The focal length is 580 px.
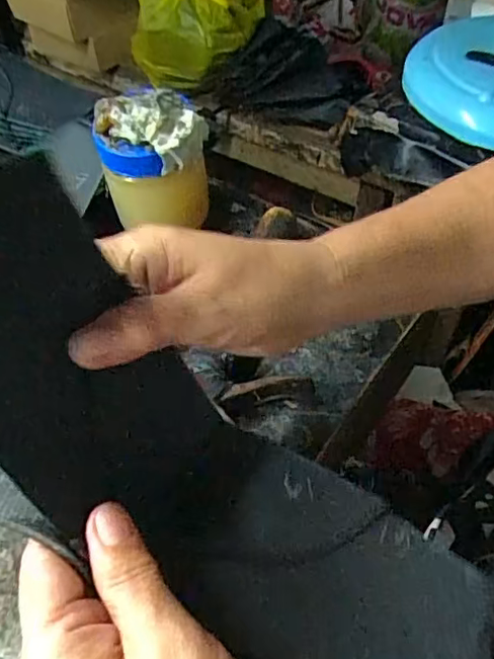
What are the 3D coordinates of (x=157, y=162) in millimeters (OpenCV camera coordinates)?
(-62, -116, 406)

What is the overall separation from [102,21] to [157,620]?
1.242m

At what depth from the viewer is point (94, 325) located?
0.698 ft

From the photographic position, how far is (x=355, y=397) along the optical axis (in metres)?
0.364

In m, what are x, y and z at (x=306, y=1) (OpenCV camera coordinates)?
(0.207, -1.136, 2.022)

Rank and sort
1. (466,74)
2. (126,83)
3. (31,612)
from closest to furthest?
(31,612), (466,74), (126,83)

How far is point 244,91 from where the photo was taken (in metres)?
1.096

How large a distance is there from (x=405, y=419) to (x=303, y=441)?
0.300 metres

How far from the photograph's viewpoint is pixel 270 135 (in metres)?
1.098

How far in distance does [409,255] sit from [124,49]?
3.790 feet

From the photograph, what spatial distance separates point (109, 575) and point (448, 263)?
21.6 centimetres

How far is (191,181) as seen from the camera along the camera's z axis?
0.429 meters

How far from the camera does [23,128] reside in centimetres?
57.0

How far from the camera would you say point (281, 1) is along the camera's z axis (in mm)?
1885

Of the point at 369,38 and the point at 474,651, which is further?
the point at 369,38

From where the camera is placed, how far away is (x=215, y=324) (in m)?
0.226

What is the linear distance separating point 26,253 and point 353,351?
36.8cm

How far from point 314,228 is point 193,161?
11.5 centimetres

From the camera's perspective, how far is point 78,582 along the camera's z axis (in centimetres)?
19.9

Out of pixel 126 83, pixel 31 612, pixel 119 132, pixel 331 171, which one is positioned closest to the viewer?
pixel 31 612

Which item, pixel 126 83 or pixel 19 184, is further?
pixel 126 83

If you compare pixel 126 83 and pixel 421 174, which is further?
pixel 126 83

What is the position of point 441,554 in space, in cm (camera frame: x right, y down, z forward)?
(8.5, 9.8, 24.7)
